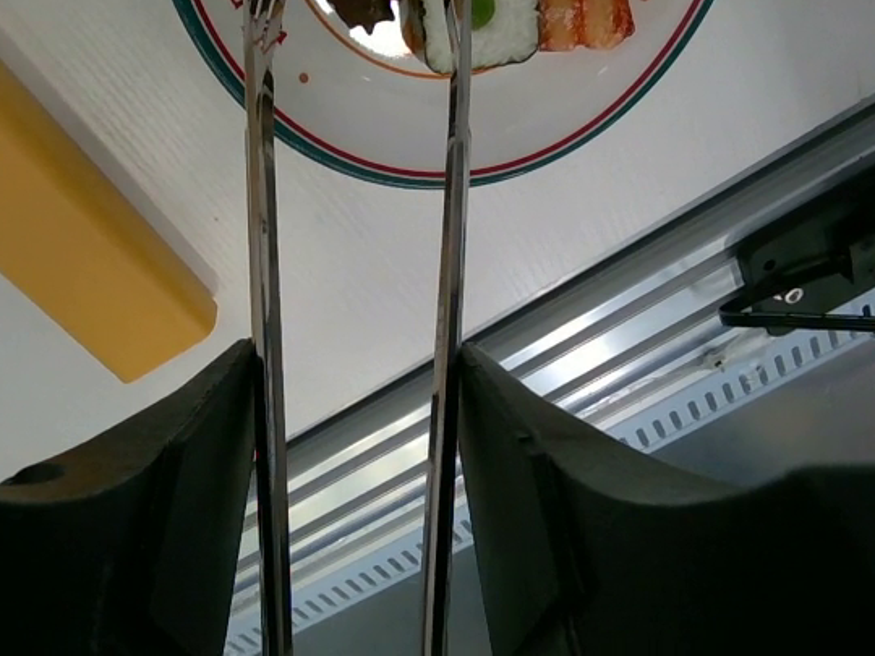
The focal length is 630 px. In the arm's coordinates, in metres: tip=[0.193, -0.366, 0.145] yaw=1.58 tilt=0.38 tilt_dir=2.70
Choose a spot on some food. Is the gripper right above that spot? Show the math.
Food: at (504, 20)
Spot straight below the gripper: (310, 163)
Error right in the image ≈ 0.067 m
Error up in the image ≈ 0.059 m
Image right, in the arm's axes = (cos(yaw), sin(yaw)) = (cos(1.58), sin(1.58)) = (-0.009, 1.000)
Image up, in the arm's axes = (-sin(yaw), cos(yaw)) = (-1.000, -0.009)
Move = error right × image right + error up × image up = 0.067 × (-0.009, 1.000) + 0.059 × (-1.000, -0.009) = (-0.060, 0.066) m
Target = tip + move = (0.193, -0.366) + (-0.060, 0.066) = (0.133, -0.300) m
Length of the move = √((-0.060)² + 0.066²) = 0.089 m
Lined up (within 0.02 m)? 0.089 ≥ 0.02, so no
